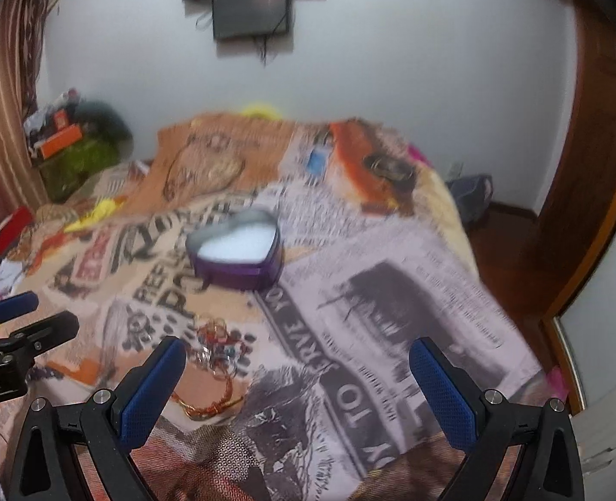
Question: how far away is the spot at pixel (518, 225) from the spot at pixel (80, 172)
In inches, please. Just the number.
Answer: 114.4

Question: What distance separates the spot at pixel (486, 81) from the camera in inches? Just the number.
Answer: 41.4

Question: How far does the spot at pixel (486, 81) sit from the spot at pixel (409, 170) in inches? Just the number.
Answer: 47.4

Question: I need to know if the spot at pixel (518, 225) is closer than 39 inches to the camera. True or false?
Answer: False.

Question: Is the spot at pixel (418, 147) further away from the camera than the spot at pixel (409, 170)? True or false?
Answer: True.

Question: Does the camera see the spot at pixel (109, 338) at a greater distance than the spot at pixel (448, 277)? True or false?
Answer: False.

Question: What's the camera depth reading for the spot at pixel (80, 172) in inches? Just the number.
Answer: 41.9

Question: How distant is the spot at pixel (418, 147) from the spot at pixel (109, 338) in inches? Just the number.
Answer: 64.8

